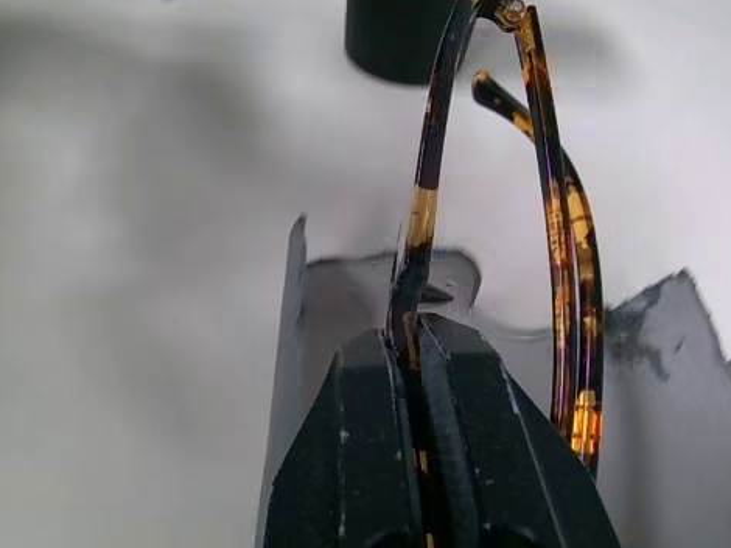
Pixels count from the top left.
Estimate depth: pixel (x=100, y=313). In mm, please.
187 mm, roughly.
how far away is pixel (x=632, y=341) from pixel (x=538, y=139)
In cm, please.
Best guess: 10.7 cm.
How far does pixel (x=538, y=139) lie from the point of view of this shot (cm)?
11.0 cm, roughly.
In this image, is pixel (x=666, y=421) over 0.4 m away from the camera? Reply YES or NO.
NO
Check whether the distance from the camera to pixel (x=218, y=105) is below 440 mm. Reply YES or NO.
YES
